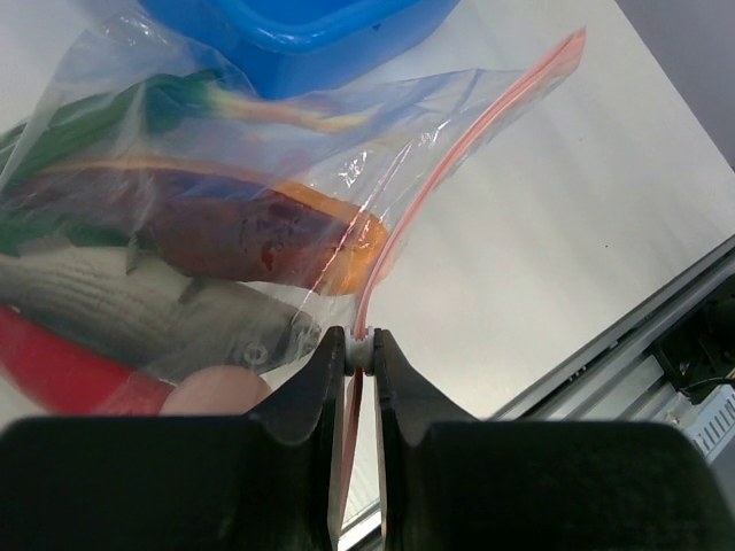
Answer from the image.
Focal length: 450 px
(1) How much further away from here is point [508, 319] than point [193, 29]?
Solution: 84 mm.
(2) How much further away from here is point [680, 261] than the fake food at [231, 246]?
Solution: 297 mm.
(3) How much further away from here is point [694, 218] than point [284, 59]?
Solution: 257 mm.
